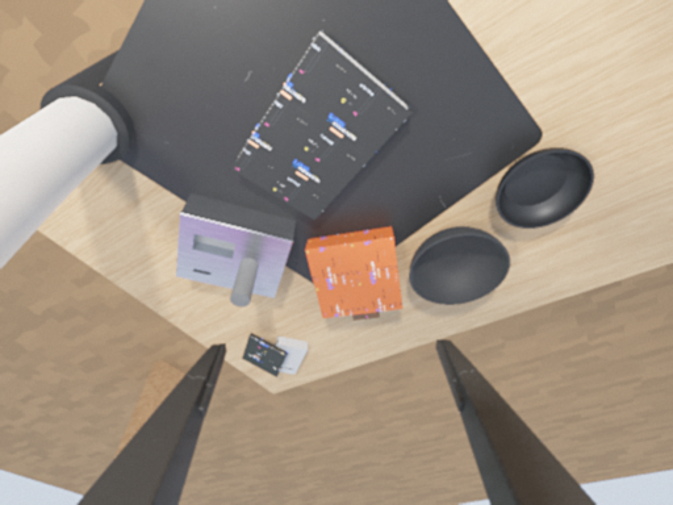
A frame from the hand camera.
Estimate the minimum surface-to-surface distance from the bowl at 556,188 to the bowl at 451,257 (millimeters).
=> 22
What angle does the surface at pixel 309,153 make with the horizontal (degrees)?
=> 0
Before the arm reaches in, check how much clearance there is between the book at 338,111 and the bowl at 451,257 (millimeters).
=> 130
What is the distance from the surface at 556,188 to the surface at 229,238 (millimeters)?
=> 420
